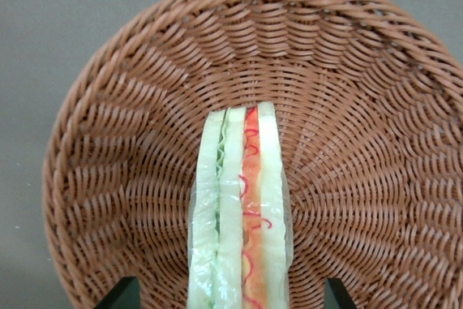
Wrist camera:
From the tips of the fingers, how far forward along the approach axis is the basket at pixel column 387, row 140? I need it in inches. About 3.2 inches
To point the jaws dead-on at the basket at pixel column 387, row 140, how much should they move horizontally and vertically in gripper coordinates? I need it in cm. 10.9 centimeters to the right / 7.0 centimeters up
